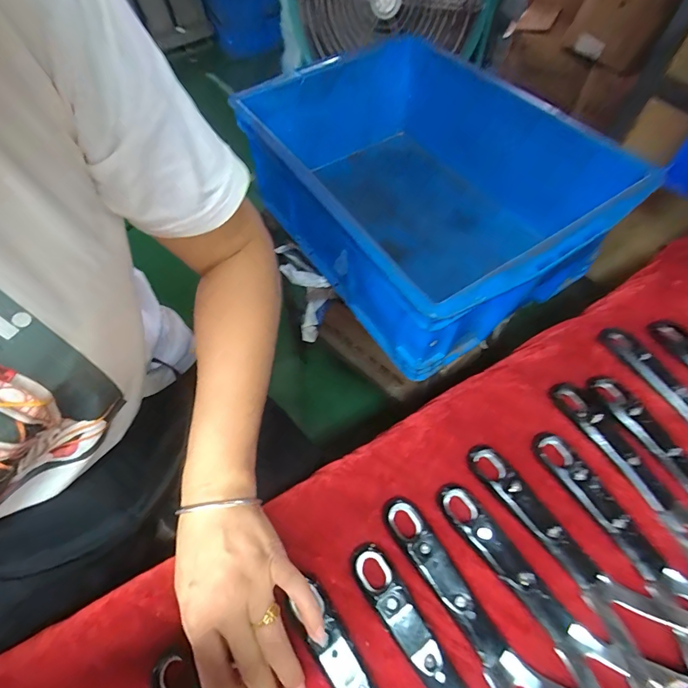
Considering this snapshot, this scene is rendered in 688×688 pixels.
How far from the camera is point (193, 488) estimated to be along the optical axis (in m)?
0.29

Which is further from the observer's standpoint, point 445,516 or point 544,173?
point 544,173

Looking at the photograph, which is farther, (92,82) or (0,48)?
(92,82)

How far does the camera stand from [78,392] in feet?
0.80

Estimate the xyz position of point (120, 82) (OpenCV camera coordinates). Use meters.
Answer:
(-0.115, -0.134, 0.199)

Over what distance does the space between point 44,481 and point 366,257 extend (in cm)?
35.1

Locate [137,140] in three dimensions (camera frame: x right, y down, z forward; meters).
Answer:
(-0.114, -0.112, 0.214)

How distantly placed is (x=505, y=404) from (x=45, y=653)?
1.407 ft

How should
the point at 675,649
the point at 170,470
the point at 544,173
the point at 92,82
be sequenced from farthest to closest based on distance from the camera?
1. the point at 544,173
2. the point at 170,470
3. the point at 675,649
4. the point at 92,82

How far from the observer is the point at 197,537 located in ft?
0.89

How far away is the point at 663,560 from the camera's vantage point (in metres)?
0.30

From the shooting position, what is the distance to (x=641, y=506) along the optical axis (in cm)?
32.5

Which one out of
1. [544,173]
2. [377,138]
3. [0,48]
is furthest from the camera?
[377,138]

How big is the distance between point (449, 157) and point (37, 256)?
0.69m

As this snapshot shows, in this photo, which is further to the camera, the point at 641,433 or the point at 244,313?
the point at 641,433

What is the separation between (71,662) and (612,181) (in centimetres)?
73.4

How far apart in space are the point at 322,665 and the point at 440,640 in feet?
0.29

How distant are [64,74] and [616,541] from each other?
1.525 feet

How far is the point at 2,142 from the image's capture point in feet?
0.56

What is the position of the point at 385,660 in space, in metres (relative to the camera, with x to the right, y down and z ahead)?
(0.030, 0.229, 0.281)

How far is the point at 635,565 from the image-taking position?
301mm

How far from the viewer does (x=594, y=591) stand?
0.971 feet

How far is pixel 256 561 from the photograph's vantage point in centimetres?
26.3
